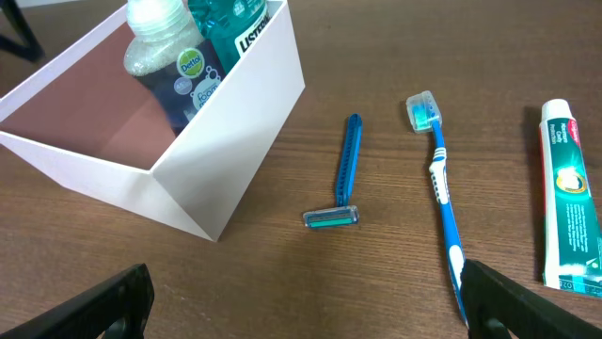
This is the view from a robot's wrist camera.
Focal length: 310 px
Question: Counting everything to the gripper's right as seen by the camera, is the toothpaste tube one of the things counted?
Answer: Yes.

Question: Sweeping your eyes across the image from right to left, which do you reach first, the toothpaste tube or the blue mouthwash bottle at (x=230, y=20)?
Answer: The toothpaste tube.

